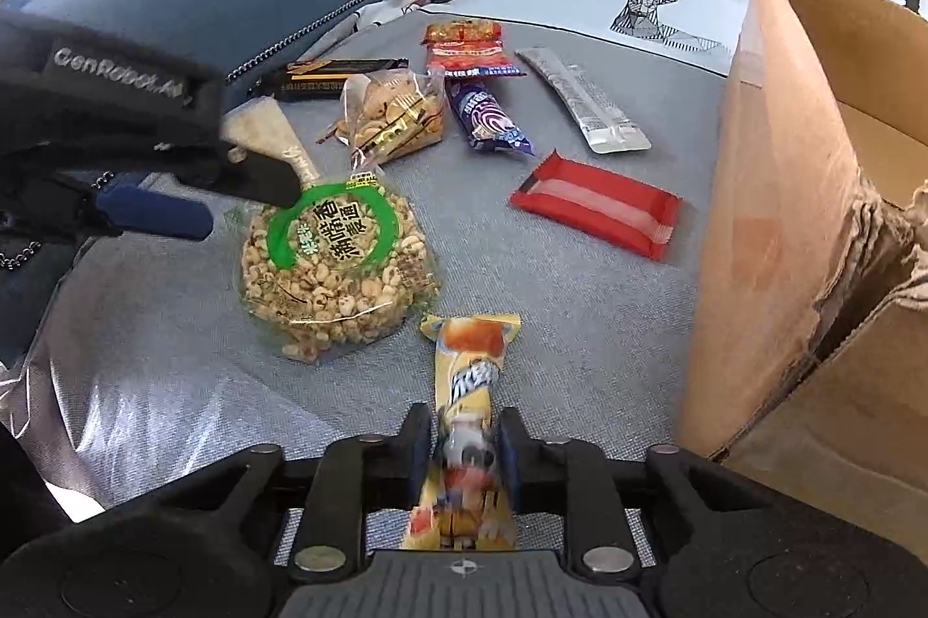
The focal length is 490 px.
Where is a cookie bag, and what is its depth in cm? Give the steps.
Position in the image: (340, 267)
Edge pixels: (247, 308), (421, 228)
Span in pixels = sqrt((421 - 247)**2 + (308 - 228)**2) = 192 px
Real span ~ 7.9 cm
Depth = focal length * real span / span in pixels = 490 * 7.9 / 192 = 20.2 cm
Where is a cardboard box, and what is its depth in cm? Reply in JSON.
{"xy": [842, 370], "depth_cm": 7.7}
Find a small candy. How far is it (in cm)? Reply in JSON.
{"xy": [489, 128], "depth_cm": 26.6}
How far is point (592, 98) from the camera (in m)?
0.307
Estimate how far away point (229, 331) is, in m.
0.210
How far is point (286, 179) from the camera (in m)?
0.146
